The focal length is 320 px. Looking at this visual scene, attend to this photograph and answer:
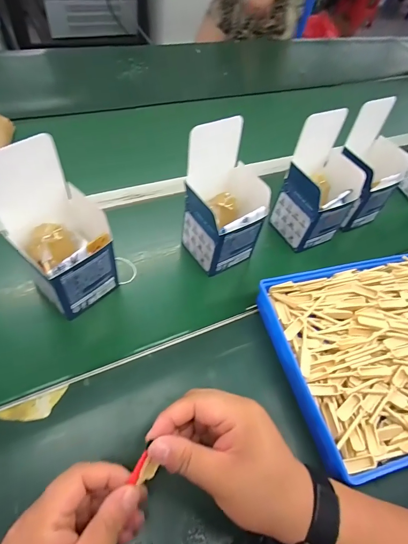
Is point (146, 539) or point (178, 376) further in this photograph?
point (178, 376)

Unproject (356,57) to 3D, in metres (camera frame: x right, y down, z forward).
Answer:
(0.519, -0.728, 1.088)

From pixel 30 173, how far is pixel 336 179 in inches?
16.57

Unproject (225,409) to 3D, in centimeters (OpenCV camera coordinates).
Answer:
(1.7, 10.6, 24.7)

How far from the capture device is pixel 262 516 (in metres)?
0.23

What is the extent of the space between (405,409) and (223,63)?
1.36 m

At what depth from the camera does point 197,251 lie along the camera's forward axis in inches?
18.24

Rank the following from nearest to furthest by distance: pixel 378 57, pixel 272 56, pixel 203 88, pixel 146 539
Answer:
1. pixel 146 539
2. pixel 378 57
3. pixel 272 56
4. pixel 203 88

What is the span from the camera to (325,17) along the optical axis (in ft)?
7.28

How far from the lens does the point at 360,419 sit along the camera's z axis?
1.106 feet

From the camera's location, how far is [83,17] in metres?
1.59

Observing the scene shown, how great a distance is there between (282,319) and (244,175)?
196 millimetres

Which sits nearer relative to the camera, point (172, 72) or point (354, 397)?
point (354, 397)

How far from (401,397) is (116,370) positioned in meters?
0.32

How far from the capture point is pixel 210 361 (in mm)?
387

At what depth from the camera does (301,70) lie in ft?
3.96

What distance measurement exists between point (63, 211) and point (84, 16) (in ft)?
5.74

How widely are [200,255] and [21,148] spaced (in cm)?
24.8

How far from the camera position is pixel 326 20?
221.4cm

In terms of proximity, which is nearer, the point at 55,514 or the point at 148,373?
the point at 55,514

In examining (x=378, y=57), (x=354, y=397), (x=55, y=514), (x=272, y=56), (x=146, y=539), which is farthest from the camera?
(x=272, y=56)

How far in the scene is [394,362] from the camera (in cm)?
37.2

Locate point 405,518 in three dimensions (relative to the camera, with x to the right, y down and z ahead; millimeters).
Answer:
(169, 207, 270)
